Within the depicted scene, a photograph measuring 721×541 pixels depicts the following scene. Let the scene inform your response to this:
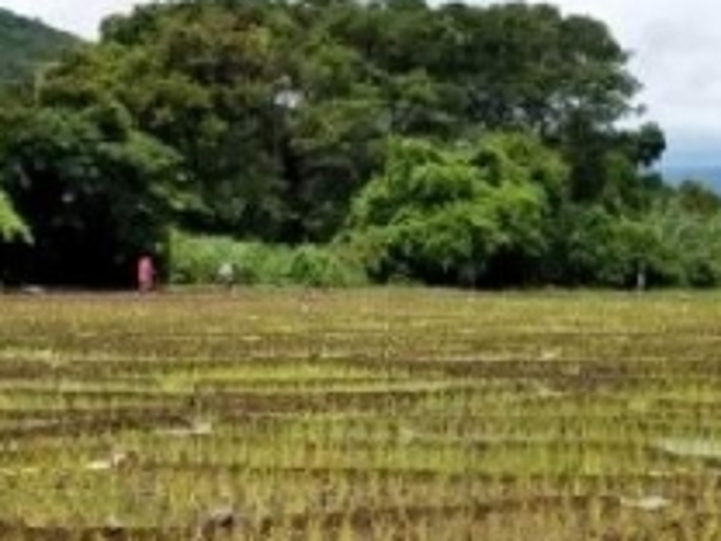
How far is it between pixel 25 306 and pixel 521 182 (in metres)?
22.5

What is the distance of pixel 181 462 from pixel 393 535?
110 inches

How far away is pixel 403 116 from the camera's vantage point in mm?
64839

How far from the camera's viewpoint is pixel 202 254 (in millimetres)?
47399

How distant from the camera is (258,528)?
992cm

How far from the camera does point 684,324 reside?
31748 millimetres

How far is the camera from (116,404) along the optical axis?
1575 centimetres

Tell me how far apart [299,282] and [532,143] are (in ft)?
37.2

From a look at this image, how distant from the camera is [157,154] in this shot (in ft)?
139

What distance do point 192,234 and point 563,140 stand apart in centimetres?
2082

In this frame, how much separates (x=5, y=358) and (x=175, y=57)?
3414 cm

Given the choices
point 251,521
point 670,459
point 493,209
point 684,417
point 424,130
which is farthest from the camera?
point 424,130

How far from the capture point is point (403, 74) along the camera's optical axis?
69.4 m

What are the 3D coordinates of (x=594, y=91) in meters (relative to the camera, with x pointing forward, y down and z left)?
(68.52, -6.14, -8.09)

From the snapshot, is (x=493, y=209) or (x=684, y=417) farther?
(x=493, y=209)

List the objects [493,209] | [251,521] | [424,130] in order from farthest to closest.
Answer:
1. [424,130]
2. [493,209]
3. [251,521]

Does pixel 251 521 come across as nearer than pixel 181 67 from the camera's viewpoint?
Yes

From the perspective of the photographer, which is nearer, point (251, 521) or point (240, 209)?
point (251, 521)

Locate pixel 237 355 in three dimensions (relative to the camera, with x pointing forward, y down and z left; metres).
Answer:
(21.56, 0.93, 1.35)

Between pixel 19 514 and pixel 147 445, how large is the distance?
9.60 ft

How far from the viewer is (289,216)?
5862 centimetres

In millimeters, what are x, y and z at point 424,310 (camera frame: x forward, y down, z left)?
(35342, 719, -1152)

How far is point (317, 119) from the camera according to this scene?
193ft
